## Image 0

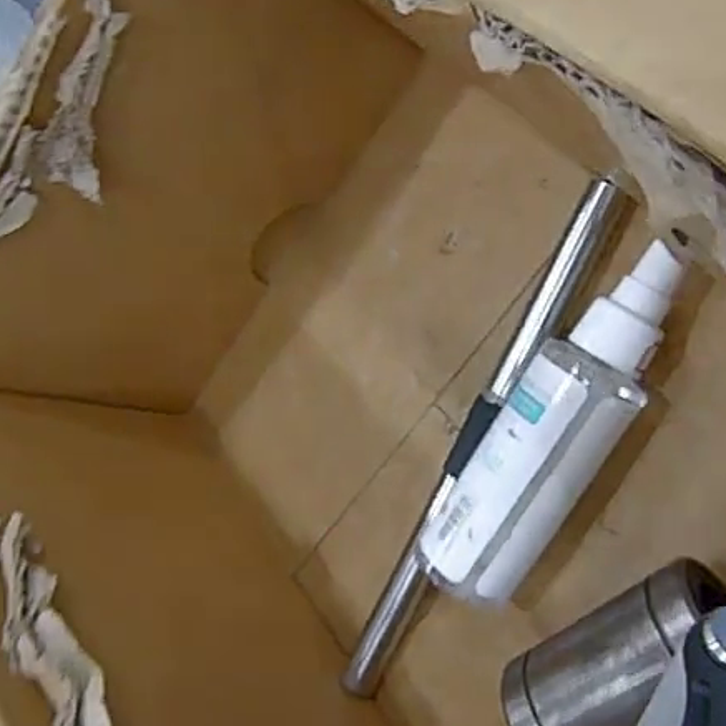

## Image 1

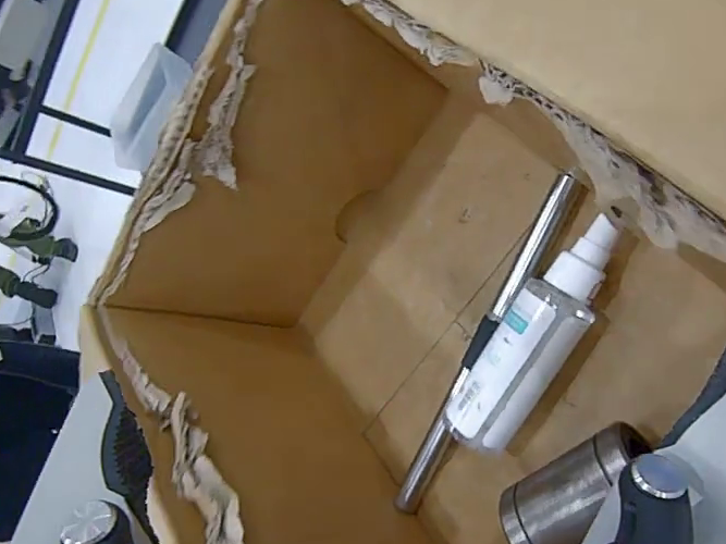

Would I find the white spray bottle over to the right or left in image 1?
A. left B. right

B. right

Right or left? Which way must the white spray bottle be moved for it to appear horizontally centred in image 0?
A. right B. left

B. left

